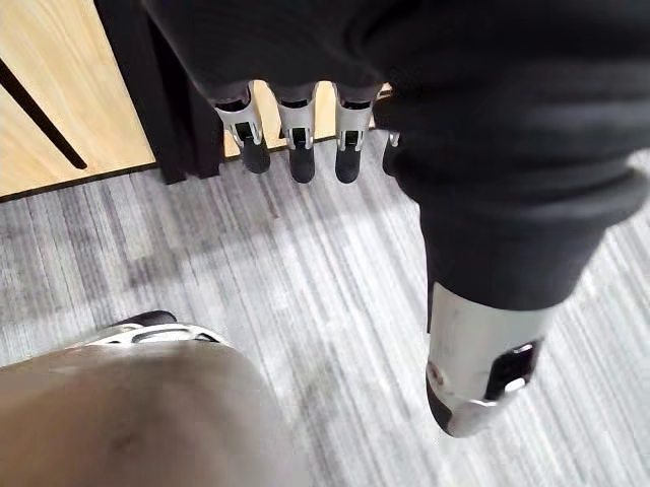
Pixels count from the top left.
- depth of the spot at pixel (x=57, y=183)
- The spot at pixel (x=57, y=183) sits about 0.599 meters away.
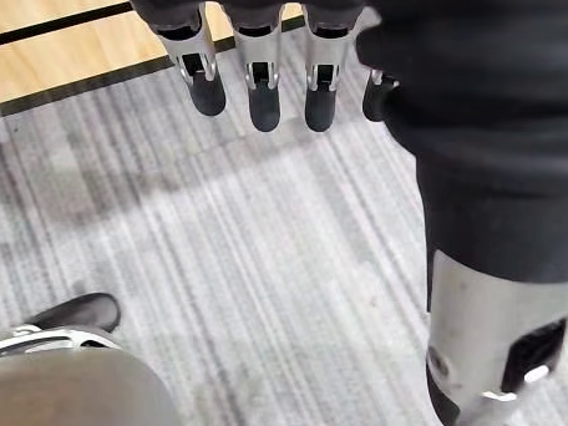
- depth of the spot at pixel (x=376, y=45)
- The spot at pixel (x=376, y=45) sits about 0.063 meters away.
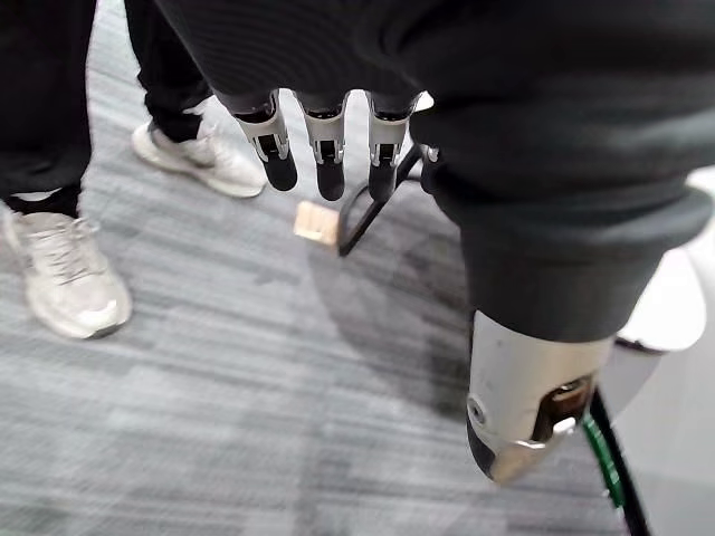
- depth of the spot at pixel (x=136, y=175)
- The spot at pixel (x=136, y=175) sits about 0.683 meters away.
